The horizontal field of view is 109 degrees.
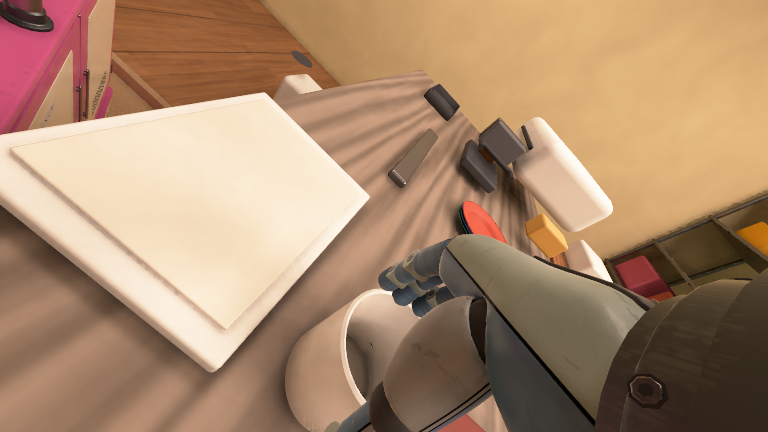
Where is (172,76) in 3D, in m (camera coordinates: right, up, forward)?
(-1.005, 0.663, 1.317)

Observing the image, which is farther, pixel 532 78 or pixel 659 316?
pixel 532 78

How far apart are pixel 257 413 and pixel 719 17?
2.745m

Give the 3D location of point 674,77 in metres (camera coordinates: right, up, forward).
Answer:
(1.841, 0.878, 1.755)

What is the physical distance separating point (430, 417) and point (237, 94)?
1.835m

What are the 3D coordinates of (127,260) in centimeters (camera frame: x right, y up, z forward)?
(-17.3, -3.0, 18.7)

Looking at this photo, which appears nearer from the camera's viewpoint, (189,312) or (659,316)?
(659,316)

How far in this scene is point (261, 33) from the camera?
208.3 cm

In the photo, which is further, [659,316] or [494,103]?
[494,103]

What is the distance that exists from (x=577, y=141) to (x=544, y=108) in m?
0.358

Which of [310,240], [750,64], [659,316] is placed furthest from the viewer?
[750,64]

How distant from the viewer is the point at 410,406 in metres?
0.073

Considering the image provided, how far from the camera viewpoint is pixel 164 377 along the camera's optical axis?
0.180 metres

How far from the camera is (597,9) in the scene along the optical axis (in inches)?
67.88

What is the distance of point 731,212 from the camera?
1935 millimetres

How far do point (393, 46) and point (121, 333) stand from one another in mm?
2479

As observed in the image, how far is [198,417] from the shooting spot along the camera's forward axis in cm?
18.0

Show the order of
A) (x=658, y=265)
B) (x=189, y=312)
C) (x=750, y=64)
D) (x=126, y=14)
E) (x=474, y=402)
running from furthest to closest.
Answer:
(x=658, y=265) > (x=750, y=64) > (x=126, y=14) > (x=189, y=312) > (x=474, y=402)

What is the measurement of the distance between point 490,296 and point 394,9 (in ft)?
8.354

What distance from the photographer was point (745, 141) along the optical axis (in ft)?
5.863

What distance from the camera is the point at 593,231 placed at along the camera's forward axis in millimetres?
2364

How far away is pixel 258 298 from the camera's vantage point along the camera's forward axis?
0.228 m

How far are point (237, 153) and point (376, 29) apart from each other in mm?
2353
